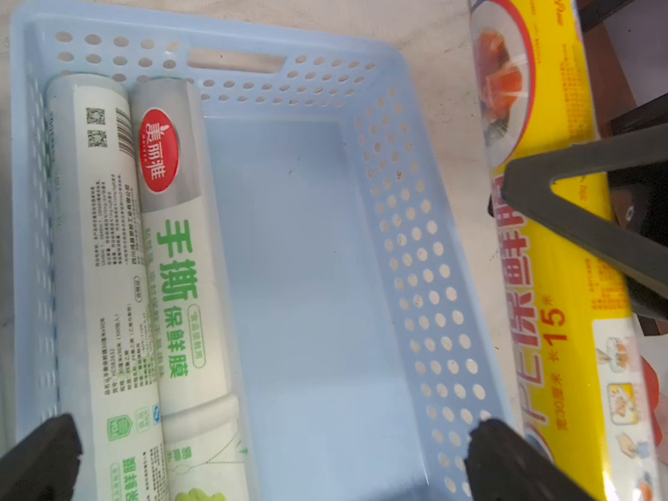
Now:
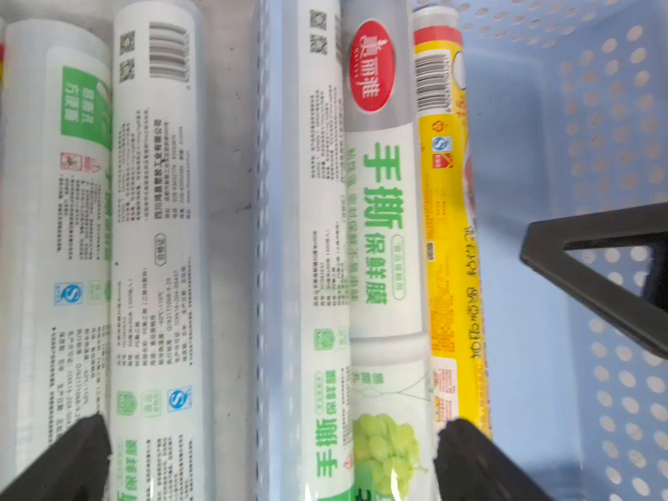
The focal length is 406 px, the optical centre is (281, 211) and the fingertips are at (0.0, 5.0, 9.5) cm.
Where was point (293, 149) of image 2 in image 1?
[74, 240]
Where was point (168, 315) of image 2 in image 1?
out of view
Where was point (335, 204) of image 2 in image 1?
[125, 287]
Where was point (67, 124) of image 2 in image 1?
out of view
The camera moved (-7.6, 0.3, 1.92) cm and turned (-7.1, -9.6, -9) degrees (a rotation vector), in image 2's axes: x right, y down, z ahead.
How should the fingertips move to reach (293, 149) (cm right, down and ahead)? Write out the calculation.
Same point in image 1: (74, 240)
Lens distortion: small
Corrected for the turn = (74, 240) rotated by (7.1, 9.6, 9) degrees = (155, 164)
Disparity in x = 155 - 293 = -138 px
Pixels from centre = 155 - 281 = -126 px
Depth = (focal length · move right - pixels from centre · move ahead) / disparity = (406 · (-7.6) - (-126) · 1.92) / (-138) = (-3085.6 - (-241.92)) / (-138) = -2843.68 / (-138) = 20.6 cm
Right of the camera ≈ 0.6 cm
Down from the camera ≈ -3.0 cm
From the fingertips = (right, down, depth) - fingertips = (0.6, -3.0, 20.6) - (0.0, 5.0, 9.5) = (0.6, -8.0, 11.1) cm
Between the fingers? no
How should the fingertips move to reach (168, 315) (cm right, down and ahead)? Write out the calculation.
Same point in image 1: out of view, so can't triangulate
Depth by eye ≈ 18.0 cm
Right of the camera ≈ -5.0 cm
Down from the camera ≈ 4.3 cm
From the fingertips = (right, down, depth) - fingertips = (-5.0, 4.3, 18.0) - (0.0, 5.0, 9.5) = (-5.0, -0.7, 8.5) cm
Between the fingers? no
